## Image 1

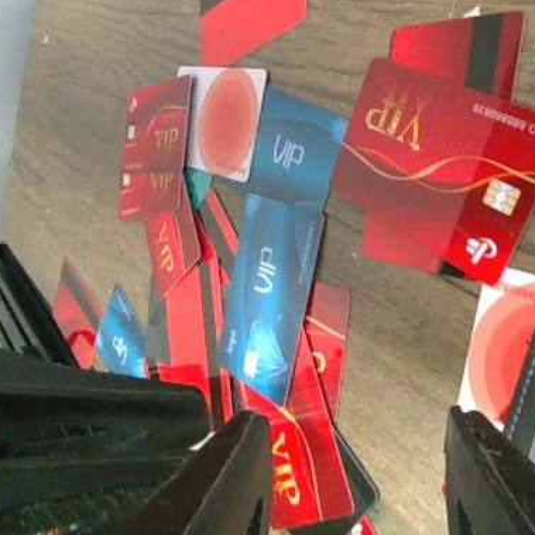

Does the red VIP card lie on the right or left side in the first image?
right

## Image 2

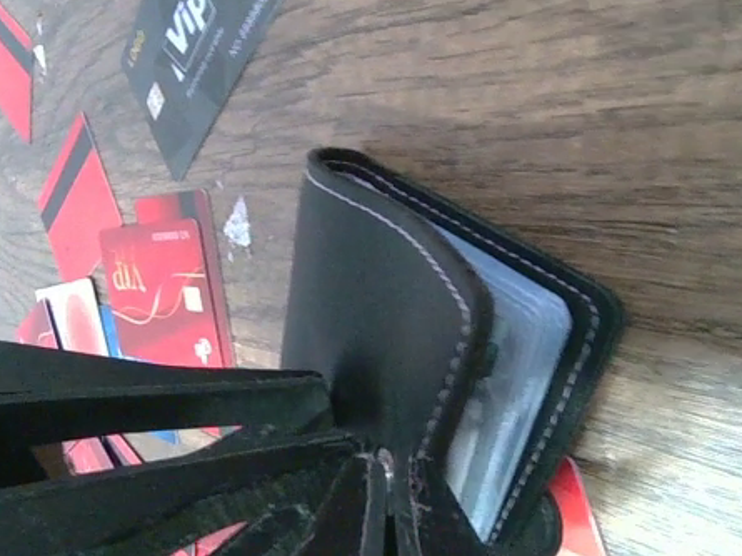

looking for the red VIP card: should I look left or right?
left

